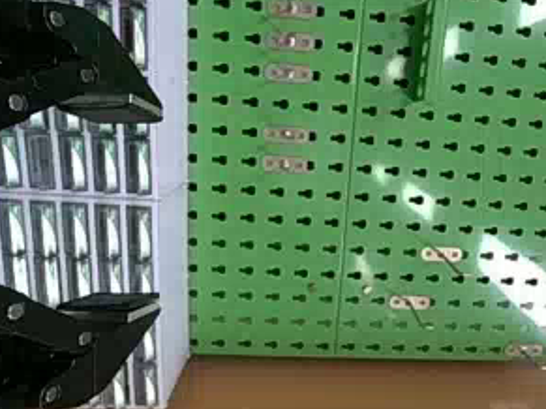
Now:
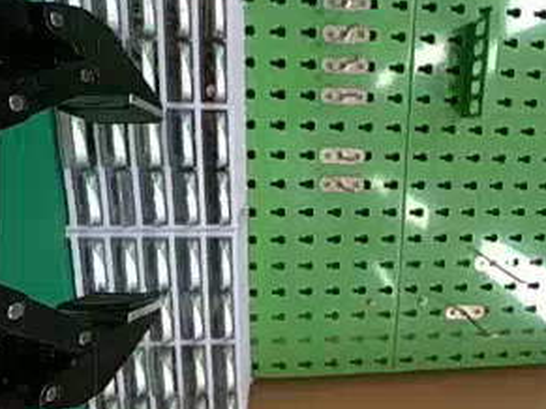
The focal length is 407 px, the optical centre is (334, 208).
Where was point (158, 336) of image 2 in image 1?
hidden
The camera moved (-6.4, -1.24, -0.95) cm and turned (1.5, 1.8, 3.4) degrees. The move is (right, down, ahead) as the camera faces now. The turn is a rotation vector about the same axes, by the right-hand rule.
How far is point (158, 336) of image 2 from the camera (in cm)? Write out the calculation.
Match in image 1: hidden, so can't triangulate
Estimated depth ≈ 62.8 cm
